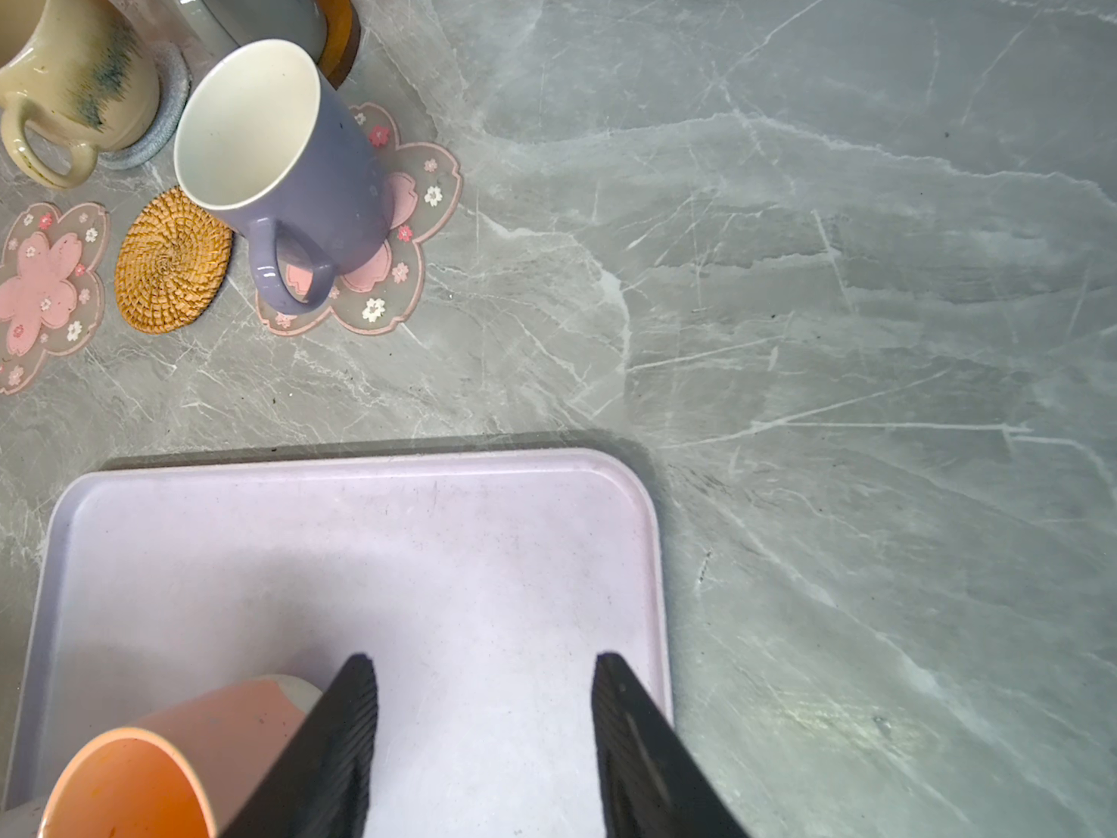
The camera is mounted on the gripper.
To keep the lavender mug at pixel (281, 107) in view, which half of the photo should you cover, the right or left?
right
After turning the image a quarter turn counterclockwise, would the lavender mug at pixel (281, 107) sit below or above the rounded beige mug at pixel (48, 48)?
above
